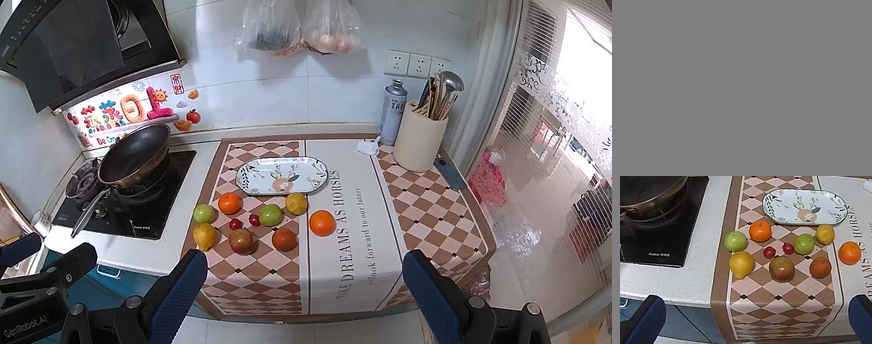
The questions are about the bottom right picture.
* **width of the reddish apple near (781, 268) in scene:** 6.1 cm
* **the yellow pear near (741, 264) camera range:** 52.9 cm
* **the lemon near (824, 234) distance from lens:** 59.7 cm
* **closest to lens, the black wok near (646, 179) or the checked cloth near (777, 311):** The checked cloth
